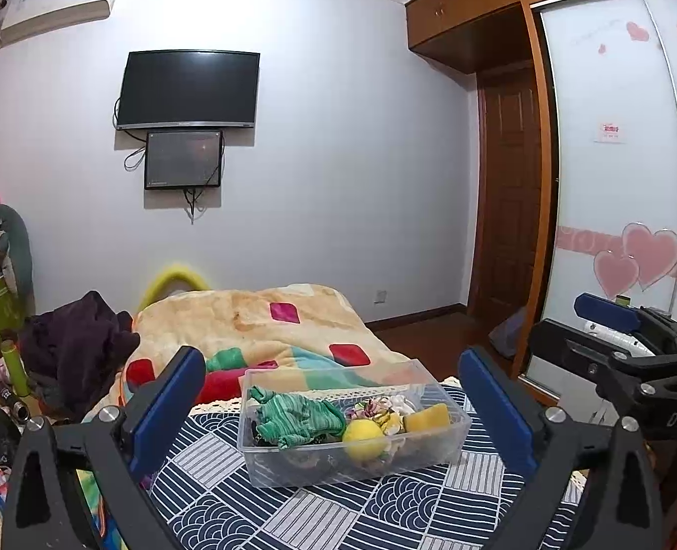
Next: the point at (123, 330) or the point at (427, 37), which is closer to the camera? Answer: point at (123, 330)
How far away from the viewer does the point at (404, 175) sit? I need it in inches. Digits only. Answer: 76.3
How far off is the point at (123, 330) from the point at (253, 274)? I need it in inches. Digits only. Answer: 39.5
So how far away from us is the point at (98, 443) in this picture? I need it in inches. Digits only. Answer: 2.1
